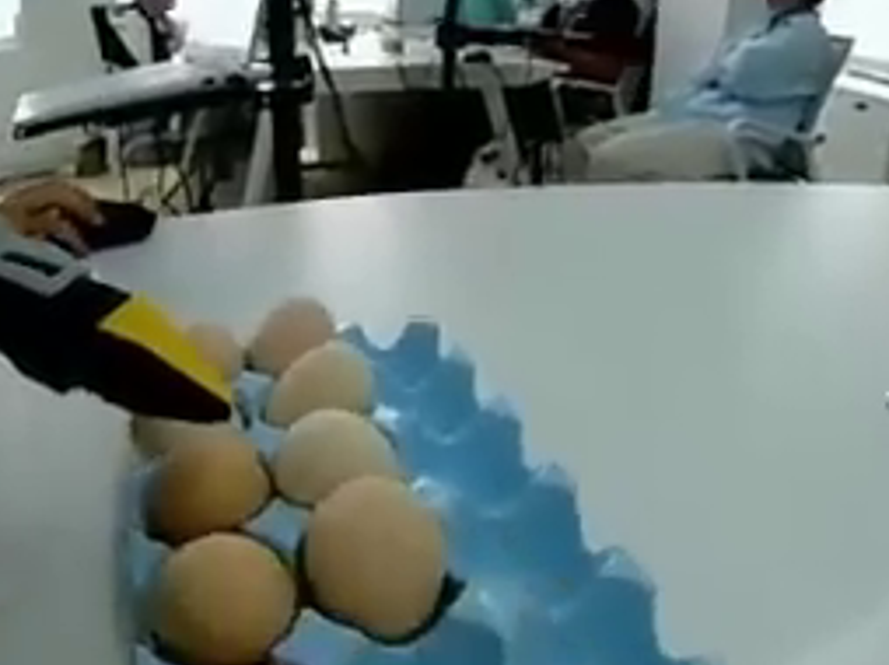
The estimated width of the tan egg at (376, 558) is 3.9 cm.
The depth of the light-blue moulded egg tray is 19.1 cm.
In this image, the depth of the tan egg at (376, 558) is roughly 19.2 cm.
